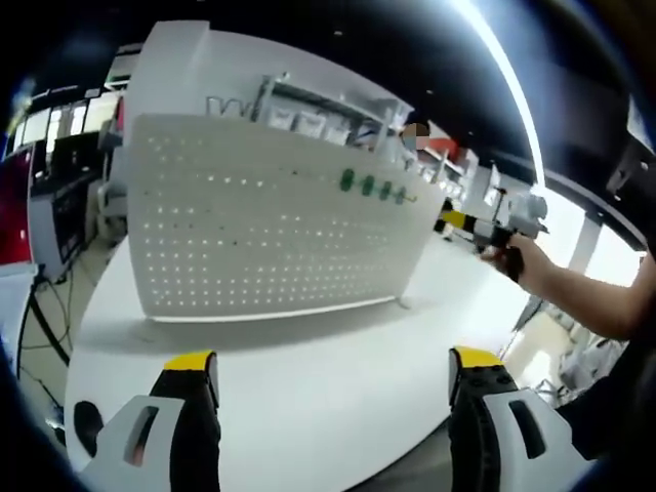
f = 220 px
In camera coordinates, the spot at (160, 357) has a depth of 259mm.
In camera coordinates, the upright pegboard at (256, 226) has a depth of 345mm.
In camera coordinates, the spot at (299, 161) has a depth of 325mm.
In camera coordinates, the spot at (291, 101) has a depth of 2215mm.
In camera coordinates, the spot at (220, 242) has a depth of 325mm.
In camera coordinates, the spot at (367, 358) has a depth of 423mm.
